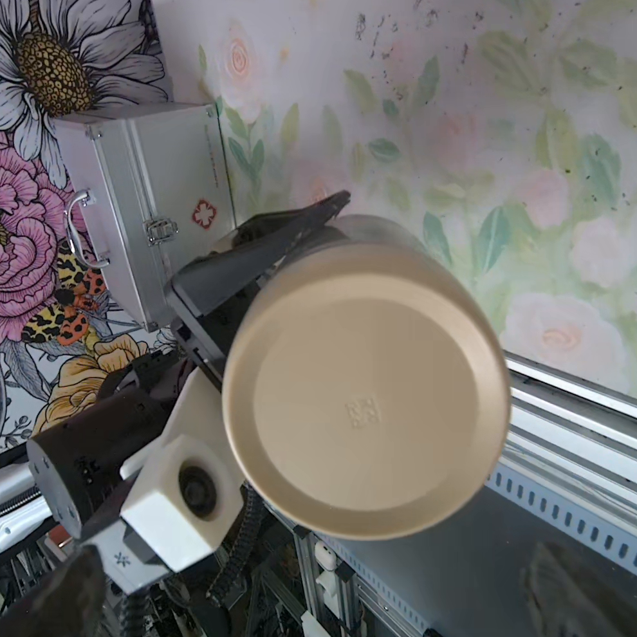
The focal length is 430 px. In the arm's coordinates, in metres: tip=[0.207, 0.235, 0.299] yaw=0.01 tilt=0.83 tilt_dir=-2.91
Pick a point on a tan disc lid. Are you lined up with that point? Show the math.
Tan disc lid: at (366, 383)
Where the gripper would land if it went straight down: (420, 459)
Offset right in the image ≈ -0.017 m
Offset up in the image ≈ 0.018 m
Image right, in the arm's axes = (cos(yaw), sin(yaw)) = (cos(0.01), sin(0.01)) = (1.000, 0.010)
Image up, in the arm's axes = (-sin(yaw), cos(yaw)) = (-0.010, 1.000)
Move = offset right * image right + offset up * image up = -0.017 * (1.000, 0.010) + 0.018 * (-0.010, 1.000) = (-0.017, 0.018) m
Target = tip + move = (0.207, 0.235) + (-0.017, 0.018) = (0.190, 0.253) m
Distance to move = sqrt((-0.017)^2 + 0.018^2) = 0.025 m
Lined up (within 0.02 m)? 0.025 >= 0.02, so no
